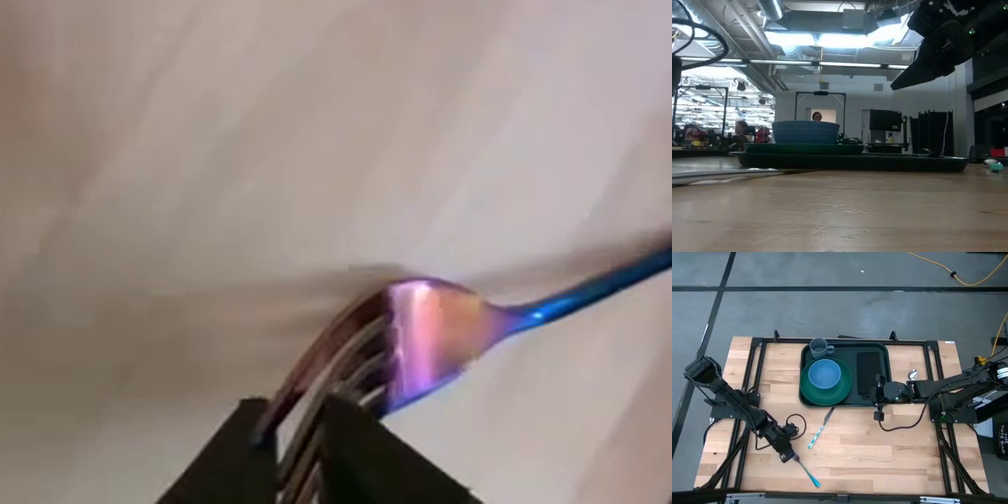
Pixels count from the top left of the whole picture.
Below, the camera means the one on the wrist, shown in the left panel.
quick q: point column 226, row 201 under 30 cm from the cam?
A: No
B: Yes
B
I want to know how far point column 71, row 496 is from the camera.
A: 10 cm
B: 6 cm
A
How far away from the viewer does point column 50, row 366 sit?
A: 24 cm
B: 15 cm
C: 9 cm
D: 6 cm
C
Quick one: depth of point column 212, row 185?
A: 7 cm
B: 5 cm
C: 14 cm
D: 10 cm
D
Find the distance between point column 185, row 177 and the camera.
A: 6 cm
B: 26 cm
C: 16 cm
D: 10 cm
D
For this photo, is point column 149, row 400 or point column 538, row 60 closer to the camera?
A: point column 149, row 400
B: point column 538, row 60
A
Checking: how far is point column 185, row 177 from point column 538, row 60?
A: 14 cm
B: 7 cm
B
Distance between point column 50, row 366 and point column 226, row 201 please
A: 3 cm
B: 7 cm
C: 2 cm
A
